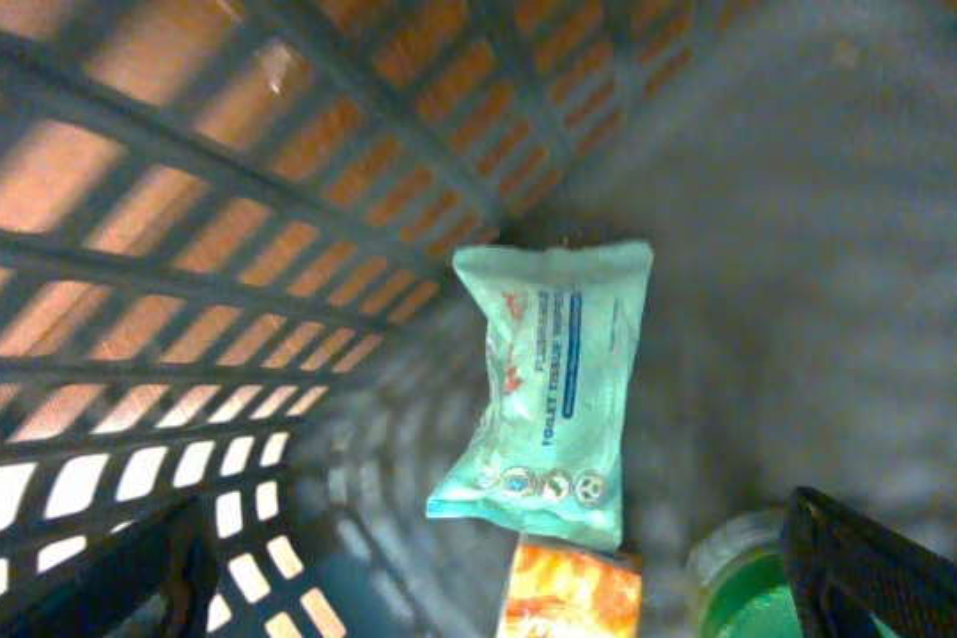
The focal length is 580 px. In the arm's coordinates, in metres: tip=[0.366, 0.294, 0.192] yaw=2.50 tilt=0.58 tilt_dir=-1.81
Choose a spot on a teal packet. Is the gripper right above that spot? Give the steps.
Teal packet: at (532, 479)
Going straight down, the gripper lands at: (584, 433)
Offset right in the image ≈ -0.019 m
Offset up in the image ≈ -0.018 m
Image right, in the arm's axes = (cos(yaw), sin(yaw)) = (cos(2.50), sin(2.50)) = (-0.801, 0.598)
Image up, in the arm's axes = (-sin(yaw), cos(yaw)) = (-0.598, -0.801)
Move = offset right × image right + offset up × image up = -0.019 × (-0.801, 0.598) + (-0.018) × (-0.598, -0.801) = (0.026, 0.003) m
Target = tip + move = (0.366, 0.294) + (0.026, 0.003) = (0.392, 0.297) m
Distance to move = √(0.026² + 0.003²) = 0.026 m
Lined up (within 0.02 m)? 0.026 ≥ 0.02, so no
